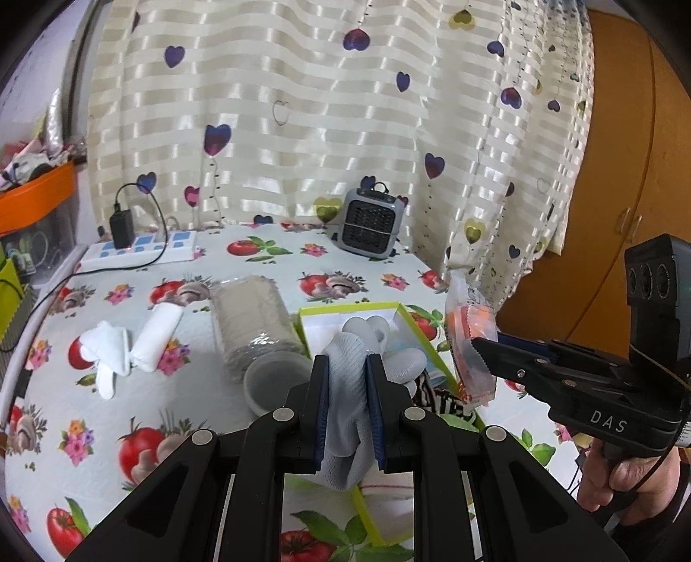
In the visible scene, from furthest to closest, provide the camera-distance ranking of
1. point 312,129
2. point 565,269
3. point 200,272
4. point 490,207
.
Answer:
point 565,269, point 490,207, point 312,129, point 200,272

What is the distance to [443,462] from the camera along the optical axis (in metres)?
0.056

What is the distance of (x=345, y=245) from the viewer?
1.770ft

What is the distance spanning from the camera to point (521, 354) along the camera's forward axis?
11.9cm

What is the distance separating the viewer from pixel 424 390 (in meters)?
0.247

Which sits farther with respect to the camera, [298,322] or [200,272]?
[200,272]

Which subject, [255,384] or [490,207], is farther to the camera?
[490,207]

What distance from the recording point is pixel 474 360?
0.139 meters

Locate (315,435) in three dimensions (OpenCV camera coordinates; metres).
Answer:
(-0.009, 0.043, 0.072)

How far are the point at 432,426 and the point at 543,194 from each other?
916mm

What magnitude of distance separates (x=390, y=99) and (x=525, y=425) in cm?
65.5

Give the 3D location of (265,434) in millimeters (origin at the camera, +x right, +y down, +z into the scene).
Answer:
(-23, 41, 68)

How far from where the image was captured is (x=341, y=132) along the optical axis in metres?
0.500

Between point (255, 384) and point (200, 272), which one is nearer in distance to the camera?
point (255, 384)

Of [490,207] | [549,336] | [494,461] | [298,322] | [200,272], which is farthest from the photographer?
[549,336]

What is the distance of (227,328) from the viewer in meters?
0.251

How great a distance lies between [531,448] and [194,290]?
1.730 feet

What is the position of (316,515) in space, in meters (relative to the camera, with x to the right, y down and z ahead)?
(-0.024, 0.188, 0.167)

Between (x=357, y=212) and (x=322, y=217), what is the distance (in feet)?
0.493

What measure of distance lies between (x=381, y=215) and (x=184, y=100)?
1.505ft

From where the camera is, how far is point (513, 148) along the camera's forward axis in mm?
556

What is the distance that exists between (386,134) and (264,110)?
0.918 ft

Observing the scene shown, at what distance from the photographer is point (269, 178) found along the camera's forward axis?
1.652ft
